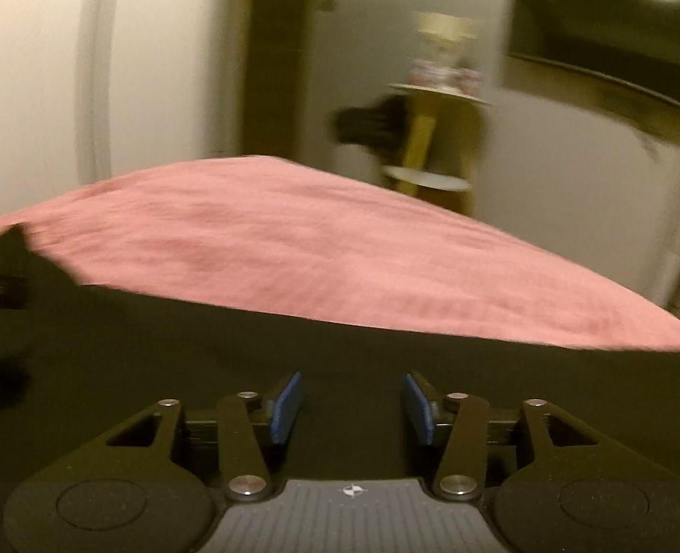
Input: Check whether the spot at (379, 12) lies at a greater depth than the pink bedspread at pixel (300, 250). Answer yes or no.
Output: Yes
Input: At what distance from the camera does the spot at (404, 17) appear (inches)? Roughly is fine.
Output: 63
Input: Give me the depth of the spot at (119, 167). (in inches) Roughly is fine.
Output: 43
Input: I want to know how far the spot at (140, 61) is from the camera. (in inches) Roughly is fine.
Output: 39
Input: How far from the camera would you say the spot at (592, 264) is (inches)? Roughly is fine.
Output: 53
